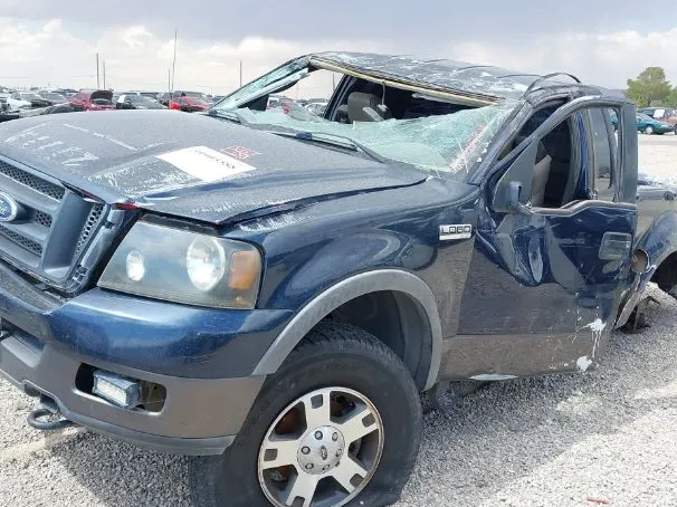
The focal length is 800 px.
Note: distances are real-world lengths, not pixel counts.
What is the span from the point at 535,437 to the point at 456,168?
5.03 ft

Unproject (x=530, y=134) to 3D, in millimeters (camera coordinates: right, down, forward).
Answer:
(884, -549, 3717)

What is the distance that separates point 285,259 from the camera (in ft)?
8.62

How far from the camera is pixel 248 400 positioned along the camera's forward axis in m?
2.62

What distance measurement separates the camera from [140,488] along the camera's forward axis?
3.27m

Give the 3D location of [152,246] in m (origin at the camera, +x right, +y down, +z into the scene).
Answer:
(-0.60, -0.02, 2.59)

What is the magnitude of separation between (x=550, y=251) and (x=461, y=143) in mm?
653

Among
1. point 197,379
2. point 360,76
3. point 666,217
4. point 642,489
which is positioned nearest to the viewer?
point 197,379

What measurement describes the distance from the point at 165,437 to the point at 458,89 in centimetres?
234

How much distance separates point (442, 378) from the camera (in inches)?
138

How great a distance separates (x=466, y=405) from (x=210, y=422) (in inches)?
84.7

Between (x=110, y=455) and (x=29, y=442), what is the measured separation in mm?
391

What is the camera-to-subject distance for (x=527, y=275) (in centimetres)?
362

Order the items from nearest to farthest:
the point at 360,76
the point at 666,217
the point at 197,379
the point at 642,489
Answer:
1. the point at 197,379
2. the point at 642,489
3. the point at 360,76
4. the point at 666,217

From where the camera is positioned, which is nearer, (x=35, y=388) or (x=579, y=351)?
(x=35, y=388)

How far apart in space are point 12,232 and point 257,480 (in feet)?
4.37

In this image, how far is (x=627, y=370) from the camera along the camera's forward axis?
523 centimetres

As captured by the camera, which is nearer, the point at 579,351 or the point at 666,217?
the point at 579,351

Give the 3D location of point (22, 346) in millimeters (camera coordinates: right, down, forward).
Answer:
(-1105, 326, 2781)

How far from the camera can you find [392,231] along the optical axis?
9.75 ft

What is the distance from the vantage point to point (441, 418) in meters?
4.20

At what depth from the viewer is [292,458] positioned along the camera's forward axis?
289cm

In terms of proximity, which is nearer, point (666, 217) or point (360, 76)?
point (360, 76)
